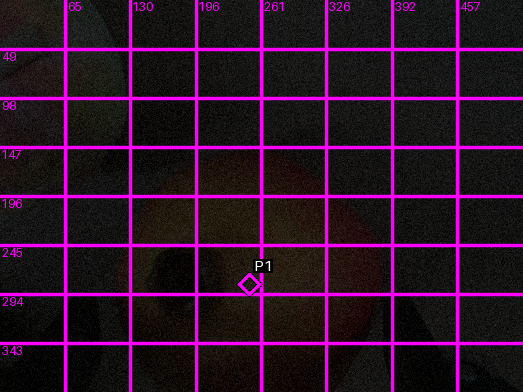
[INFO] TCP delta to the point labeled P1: 4 millimeters right, 26 millimeters up, 41 millimeters back
